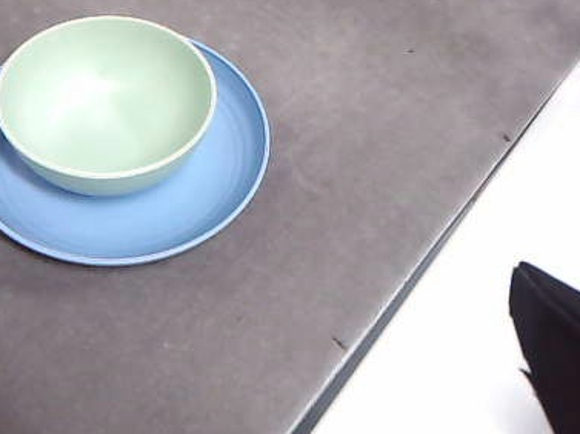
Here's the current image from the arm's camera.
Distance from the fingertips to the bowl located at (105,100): 39.9 cm.
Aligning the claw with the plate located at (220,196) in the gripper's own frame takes 2.4 cm left and 14.2 cm down.
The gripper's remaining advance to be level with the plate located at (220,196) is 31.3 cm.
